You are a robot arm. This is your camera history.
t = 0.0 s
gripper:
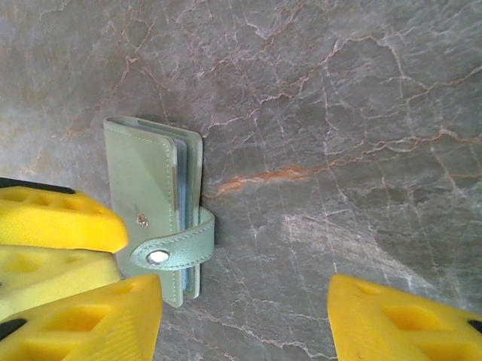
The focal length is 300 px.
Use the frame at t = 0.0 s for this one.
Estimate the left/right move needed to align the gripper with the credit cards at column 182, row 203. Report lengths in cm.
3.3 cm left
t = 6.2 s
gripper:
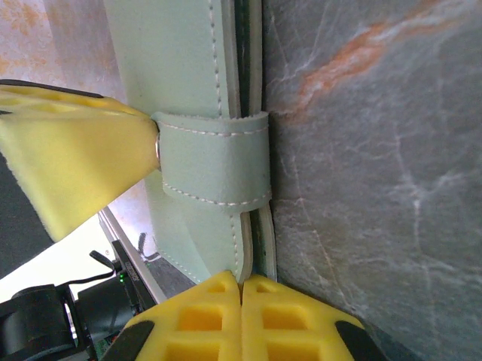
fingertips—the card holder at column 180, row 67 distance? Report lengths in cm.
About 6.8 cm
